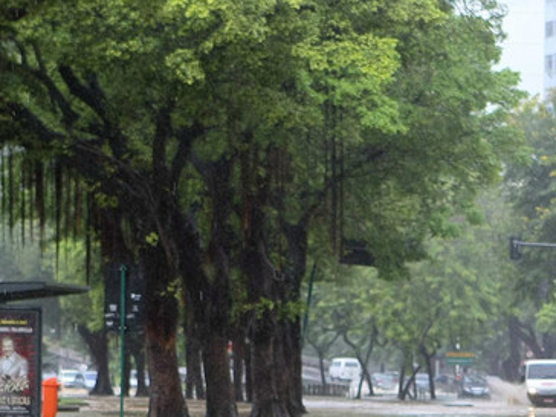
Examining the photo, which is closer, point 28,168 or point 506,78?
point 28,168

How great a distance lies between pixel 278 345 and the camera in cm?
6131

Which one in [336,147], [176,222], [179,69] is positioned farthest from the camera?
[336,147]

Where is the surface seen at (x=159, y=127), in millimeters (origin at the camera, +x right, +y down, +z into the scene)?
(-2264, -1546, 42489)

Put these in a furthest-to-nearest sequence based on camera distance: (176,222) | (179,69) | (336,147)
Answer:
1. (336,147)
2. (176,222)
3. (179,69)

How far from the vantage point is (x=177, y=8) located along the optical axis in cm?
3632

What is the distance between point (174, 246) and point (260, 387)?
11.8 metres

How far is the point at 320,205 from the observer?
5517cm

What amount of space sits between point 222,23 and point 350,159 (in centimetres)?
1726

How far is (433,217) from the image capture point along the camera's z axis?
207ft

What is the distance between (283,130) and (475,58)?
11.5 meters

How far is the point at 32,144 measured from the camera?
39.8 metres

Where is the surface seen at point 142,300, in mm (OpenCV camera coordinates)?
(-2814, 1909, 46071)

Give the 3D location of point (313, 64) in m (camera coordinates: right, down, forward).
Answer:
(0.66, -2.63, 40.69)

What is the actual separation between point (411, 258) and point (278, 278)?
8.64m

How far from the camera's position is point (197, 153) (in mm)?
49128

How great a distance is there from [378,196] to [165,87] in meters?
17.6

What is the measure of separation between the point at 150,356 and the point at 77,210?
14.2ft

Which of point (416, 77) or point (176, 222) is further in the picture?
point (416, 77)

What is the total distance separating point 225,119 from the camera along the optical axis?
41275 millimetres

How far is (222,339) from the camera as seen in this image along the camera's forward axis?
4831cm

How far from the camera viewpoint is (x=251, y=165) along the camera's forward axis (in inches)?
1902

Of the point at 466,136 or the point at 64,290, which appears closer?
the point at 64,290
